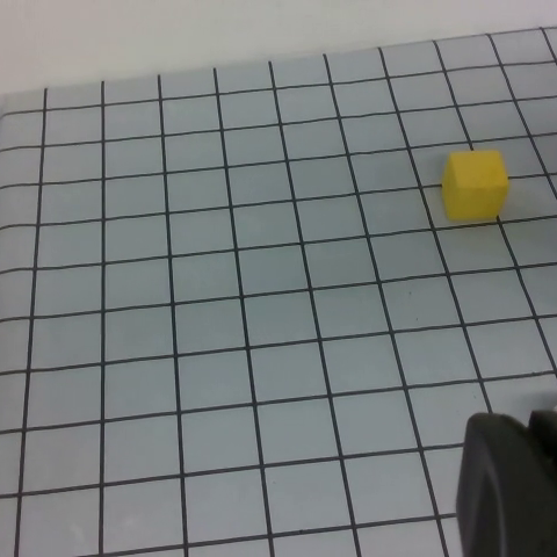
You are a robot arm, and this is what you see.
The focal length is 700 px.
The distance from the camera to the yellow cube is 543 millimeters.
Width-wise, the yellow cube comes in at 53 millimeters.
